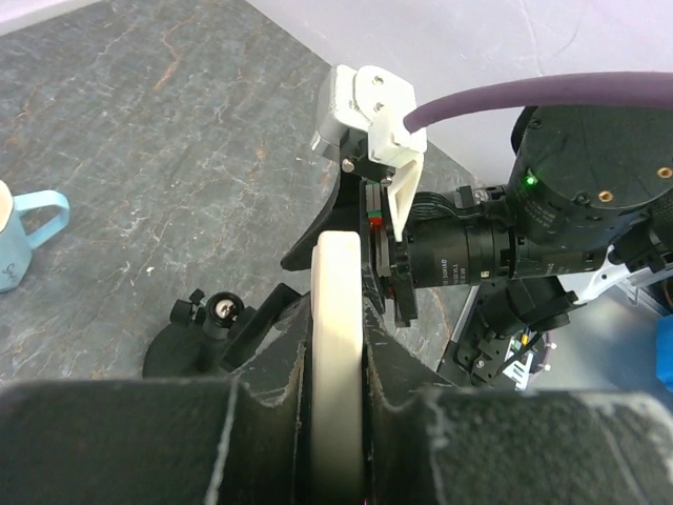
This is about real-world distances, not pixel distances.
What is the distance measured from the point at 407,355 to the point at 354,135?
0.107m

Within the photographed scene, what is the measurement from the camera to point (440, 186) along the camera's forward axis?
706 millimetres

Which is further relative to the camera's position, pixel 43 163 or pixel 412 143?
pixel 43 163

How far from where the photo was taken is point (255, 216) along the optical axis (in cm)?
53.7

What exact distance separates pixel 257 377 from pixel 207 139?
1.785ft

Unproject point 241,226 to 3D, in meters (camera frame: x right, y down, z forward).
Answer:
(-0.128, -0.035, 0.523)

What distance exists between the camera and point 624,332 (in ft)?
2.328

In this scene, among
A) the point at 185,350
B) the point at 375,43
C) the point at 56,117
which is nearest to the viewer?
the point at 185,350

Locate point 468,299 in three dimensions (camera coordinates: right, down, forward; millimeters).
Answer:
(188, 67, 614)

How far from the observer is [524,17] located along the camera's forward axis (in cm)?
59.5

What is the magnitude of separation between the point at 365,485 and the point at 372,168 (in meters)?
0.132

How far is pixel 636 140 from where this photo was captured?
149mm

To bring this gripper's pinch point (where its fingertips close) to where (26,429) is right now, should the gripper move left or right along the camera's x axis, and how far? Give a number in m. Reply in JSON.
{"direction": "left", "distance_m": 0.023}

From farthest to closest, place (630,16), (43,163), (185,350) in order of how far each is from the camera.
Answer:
(630,16) → (43,163) → (185,350)

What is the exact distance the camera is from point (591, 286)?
45.3 cm

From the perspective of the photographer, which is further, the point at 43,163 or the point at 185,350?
the point at 43,163

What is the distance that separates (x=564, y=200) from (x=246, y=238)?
16.33 inches

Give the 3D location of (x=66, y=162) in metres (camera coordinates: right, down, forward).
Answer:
(-0.320, -0.106, 0.473)

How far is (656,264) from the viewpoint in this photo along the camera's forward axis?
0.740 feet

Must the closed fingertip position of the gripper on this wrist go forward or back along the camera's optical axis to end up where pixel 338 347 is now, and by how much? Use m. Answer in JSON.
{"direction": "back", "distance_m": 0.054}

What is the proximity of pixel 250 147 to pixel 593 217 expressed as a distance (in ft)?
1.654

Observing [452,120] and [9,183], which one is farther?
[452,120]

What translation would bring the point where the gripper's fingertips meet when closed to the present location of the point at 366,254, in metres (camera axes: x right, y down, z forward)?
(0.014, -0.019, 0.060)

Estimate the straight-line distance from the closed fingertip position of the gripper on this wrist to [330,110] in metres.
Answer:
0.079

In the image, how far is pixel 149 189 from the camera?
49.8cm

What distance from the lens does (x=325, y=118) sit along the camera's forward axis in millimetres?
170

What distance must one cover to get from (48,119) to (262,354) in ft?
1.800
